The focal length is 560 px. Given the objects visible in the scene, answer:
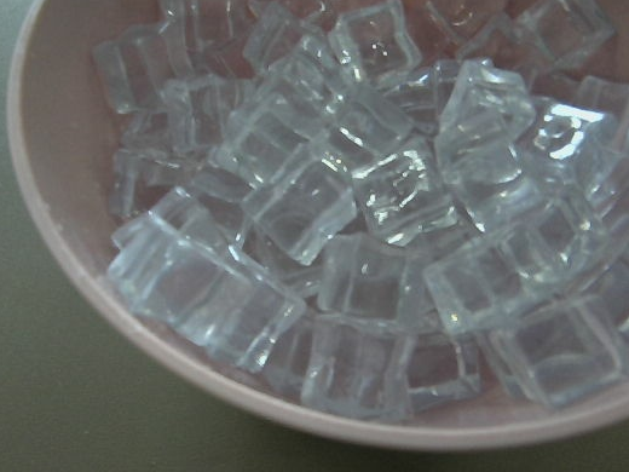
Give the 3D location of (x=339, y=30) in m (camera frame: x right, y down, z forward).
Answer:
(0.009, -0.077, 0.211)

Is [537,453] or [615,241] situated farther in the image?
[537,453]

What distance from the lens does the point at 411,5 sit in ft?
0.73

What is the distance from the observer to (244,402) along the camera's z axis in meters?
0.09

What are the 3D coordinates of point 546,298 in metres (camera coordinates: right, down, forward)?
(0.062, 0.017, 0.151)

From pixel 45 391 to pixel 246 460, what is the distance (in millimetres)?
76

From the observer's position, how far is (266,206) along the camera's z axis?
0.18m

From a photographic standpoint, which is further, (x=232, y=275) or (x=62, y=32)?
(x=62, y=32)

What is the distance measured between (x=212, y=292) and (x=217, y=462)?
0.295ft

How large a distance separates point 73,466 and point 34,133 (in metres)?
0.12

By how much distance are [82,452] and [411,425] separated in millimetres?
122

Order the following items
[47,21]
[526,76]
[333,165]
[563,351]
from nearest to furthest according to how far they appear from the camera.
1. [563,351]
2. [47,21]
3. [333,165]
4. [526,76]

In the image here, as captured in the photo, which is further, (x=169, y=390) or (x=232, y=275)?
(x=169, y=390)

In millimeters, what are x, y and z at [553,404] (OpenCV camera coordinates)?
(47, 34, 113)

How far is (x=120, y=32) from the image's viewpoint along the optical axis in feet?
0.57

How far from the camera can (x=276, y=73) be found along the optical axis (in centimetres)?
20.0

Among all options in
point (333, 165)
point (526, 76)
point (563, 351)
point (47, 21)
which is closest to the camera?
point (563, 351)

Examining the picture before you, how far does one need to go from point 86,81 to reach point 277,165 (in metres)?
0.06

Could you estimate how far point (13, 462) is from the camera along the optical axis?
0.19 metres

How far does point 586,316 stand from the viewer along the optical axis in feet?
0.41

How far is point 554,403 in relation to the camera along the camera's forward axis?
11.3 centimetres

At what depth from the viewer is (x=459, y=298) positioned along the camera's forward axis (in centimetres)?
14.3

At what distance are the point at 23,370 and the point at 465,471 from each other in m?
0.16
